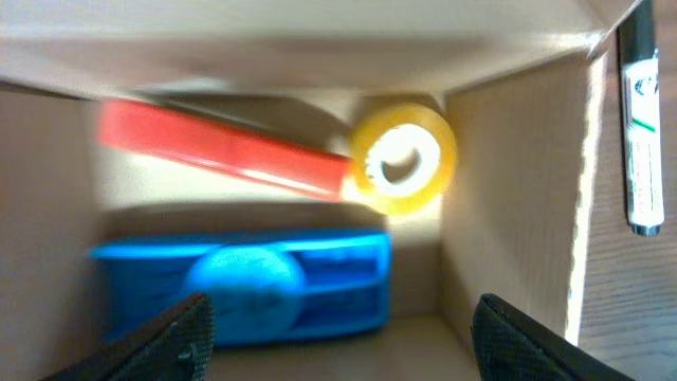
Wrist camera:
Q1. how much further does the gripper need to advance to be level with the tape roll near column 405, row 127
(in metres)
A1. ~0.094 m

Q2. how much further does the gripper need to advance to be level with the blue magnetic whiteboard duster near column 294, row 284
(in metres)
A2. ~0.060 m

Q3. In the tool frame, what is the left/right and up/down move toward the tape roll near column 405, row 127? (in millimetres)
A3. right: 32 mm and up: 26 mm

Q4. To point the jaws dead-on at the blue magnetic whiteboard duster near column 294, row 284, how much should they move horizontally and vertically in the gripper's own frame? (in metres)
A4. left: 0.022 m and down: 0.043 m

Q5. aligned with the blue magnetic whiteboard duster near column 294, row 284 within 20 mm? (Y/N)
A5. N

